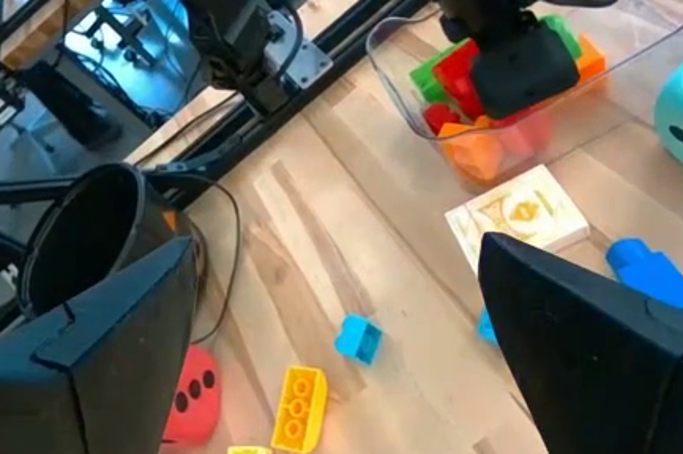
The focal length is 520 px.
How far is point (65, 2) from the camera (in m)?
1.446
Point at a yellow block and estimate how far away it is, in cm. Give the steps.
Location: (305, 387)
Edge pixels: (280, 405), (323, 414)
Span in pixels = sqrt((323 - 280)^2 + (414 - 405)^2) = 44 px
True span: about 3.7 cm
Distance from the camera = focal length * true span / span in pixels = 520 * 3.7 / 44 = 43.7 cm
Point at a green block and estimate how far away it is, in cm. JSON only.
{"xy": [431, 87], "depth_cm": 48.5}
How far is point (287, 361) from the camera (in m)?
0.472
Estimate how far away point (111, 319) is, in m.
0.070
